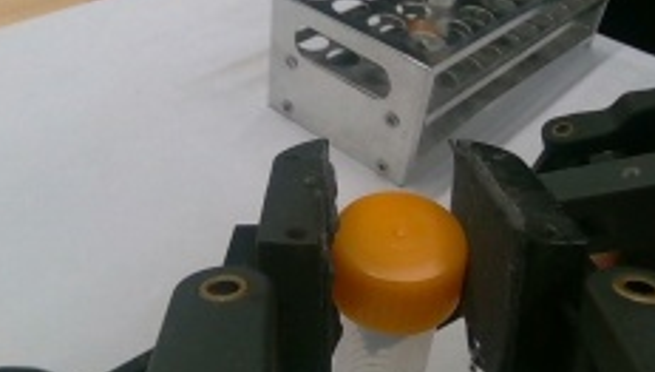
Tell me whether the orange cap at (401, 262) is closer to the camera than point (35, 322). yep
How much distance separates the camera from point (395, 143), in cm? 31.4 cm
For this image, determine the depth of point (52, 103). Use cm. 35.4 cm
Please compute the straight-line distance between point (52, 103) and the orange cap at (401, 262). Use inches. 12.7 in
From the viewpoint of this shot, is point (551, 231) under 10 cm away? yep
